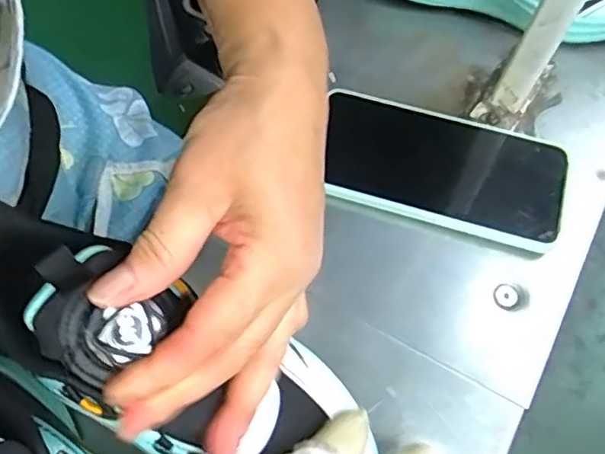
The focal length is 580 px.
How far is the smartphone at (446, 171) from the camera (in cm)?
36.5
